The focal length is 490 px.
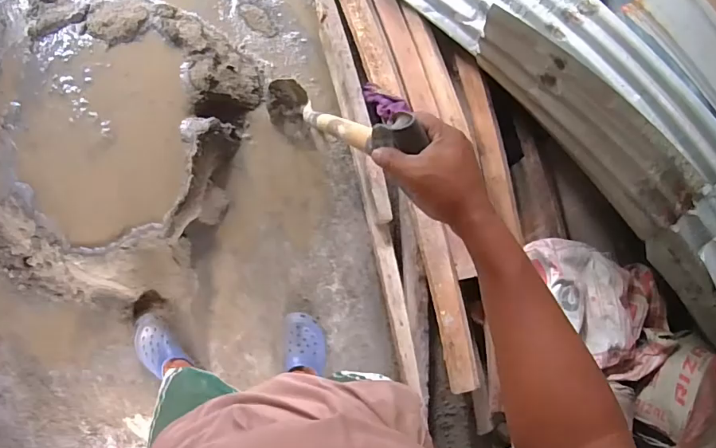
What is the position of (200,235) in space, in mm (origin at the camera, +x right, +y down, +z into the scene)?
(-459, 27, 1387)

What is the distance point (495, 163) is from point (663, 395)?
0.908 meters

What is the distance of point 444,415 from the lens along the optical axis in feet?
4.836

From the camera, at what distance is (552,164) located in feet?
5.369

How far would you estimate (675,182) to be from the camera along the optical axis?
105.9 centimetres

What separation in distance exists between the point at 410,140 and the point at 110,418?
1.305 m

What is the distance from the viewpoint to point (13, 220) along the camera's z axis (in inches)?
47.09

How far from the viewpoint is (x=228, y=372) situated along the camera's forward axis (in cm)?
135.7

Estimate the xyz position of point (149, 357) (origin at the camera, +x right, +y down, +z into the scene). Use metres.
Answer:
(-0.582, 0.363, 1.246)

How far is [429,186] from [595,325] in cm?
117.2

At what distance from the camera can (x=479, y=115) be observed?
148.7 cm

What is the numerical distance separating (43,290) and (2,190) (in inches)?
13.58

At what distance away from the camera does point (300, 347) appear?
133.5 centimetres

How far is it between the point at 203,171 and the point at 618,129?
113.5 cm

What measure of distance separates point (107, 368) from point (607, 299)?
1.545 meters

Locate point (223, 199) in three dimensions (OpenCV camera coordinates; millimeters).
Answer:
(-393, -79, 1415)

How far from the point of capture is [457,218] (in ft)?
1.496

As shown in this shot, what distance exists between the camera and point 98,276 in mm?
1272
